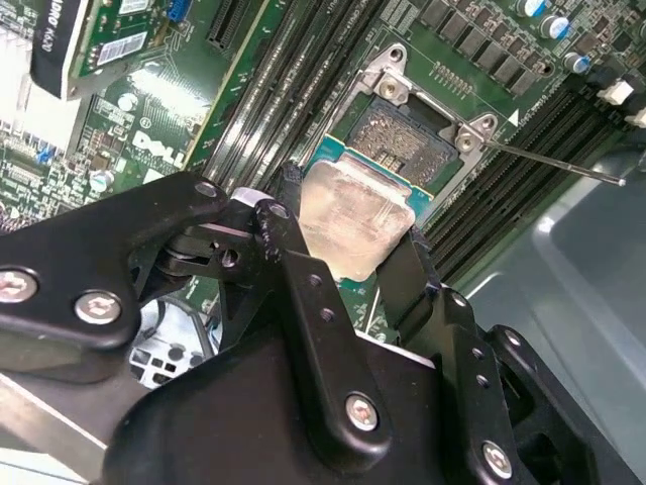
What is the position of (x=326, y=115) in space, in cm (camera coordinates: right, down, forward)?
(0.3, -5.9, 18.8)

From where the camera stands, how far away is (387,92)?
17.8 centimetres

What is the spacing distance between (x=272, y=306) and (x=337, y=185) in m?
0.060

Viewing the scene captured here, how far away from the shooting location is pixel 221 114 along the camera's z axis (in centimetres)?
16.7

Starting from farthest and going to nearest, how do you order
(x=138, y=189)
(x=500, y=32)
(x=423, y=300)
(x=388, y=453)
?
(x=500, y=32) → (x=423, y=300) → (x=138, y=189) → (x=388, y=453)

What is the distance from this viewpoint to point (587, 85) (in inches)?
6.67

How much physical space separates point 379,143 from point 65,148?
0.150m

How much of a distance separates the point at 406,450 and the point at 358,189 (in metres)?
0.087

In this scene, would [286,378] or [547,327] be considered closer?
[286,378]

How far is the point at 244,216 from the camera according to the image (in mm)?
113

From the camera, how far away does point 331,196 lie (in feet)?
0.455

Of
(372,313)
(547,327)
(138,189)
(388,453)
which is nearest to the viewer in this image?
(388,453)

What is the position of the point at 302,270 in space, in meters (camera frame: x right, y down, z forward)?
(-0.004, 0.006, 0.088)

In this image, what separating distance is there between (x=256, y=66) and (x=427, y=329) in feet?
0.425

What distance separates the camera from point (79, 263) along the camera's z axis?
0.215ft

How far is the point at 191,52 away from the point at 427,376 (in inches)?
6.37

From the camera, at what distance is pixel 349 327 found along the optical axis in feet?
0.258

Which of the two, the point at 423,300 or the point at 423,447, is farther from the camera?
the point at 423,300

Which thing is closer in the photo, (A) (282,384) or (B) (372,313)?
(A) (282,384)

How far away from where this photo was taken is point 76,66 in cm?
11.0

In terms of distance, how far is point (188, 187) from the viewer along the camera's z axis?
101mm

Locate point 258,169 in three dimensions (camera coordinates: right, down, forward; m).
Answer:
(-0.031, -0.036, 0.202)

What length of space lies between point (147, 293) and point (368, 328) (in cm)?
19.7
